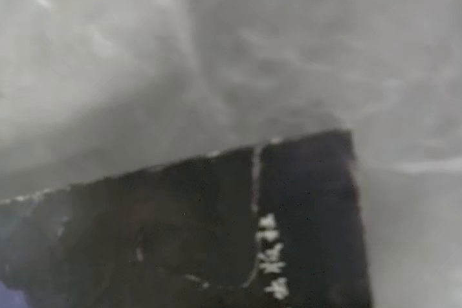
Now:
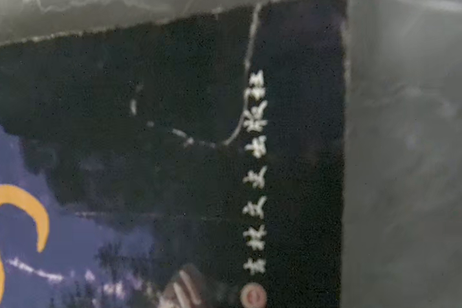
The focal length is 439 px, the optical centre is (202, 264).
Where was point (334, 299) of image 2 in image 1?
moved
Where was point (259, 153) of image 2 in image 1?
moved
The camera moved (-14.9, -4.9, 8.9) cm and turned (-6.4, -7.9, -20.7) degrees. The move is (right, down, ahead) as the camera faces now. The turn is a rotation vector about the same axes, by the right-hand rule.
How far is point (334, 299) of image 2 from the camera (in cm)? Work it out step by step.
In image 1: it moved, so can't triangulate
Estimated depth ≈ 8.4 cm
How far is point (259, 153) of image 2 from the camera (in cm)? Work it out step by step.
In image 1: it moved, so can't triangulate
Estimated depth ≈ 8.7 cm
